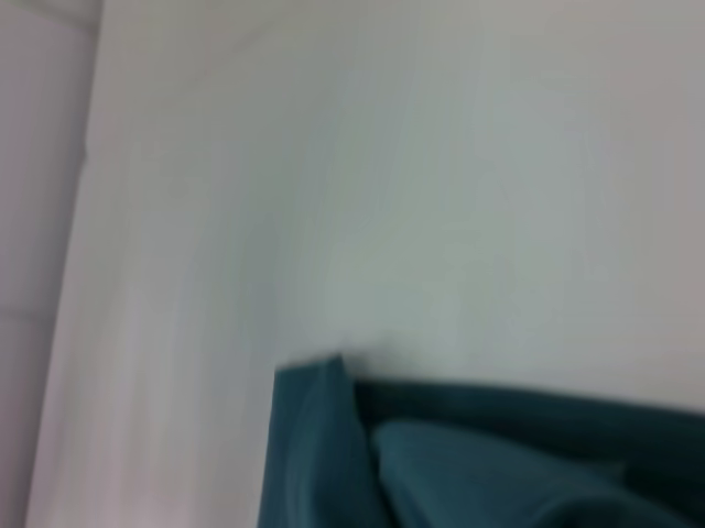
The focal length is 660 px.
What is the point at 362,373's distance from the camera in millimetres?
375

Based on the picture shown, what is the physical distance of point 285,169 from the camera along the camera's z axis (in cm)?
48.4

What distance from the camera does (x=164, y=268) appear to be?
599 mm

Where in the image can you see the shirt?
[463, 461]

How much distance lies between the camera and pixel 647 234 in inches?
10.38

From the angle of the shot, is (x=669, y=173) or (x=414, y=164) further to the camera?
(x=414, y=164)

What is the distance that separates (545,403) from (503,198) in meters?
0.105

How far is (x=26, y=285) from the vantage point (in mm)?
937

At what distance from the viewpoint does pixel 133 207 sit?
68.3cm

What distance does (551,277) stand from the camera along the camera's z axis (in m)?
0.295

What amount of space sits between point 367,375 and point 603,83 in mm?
191

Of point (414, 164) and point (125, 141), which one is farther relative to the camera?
point (125, 141)

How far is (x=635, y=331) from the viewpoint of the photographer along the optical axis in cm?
26.0

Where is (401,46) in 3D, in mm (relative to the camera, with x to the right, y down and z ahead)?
(26, -136, 411)

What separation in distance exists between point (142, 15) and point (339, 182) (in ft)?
1.603

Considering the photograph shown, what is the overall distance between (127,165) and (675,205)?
0.601 m

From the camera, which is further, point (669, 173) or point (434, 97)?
point (434, 97)

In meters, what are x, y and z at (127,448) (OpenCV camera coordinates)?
(-0.199, 0.155, 0.579)
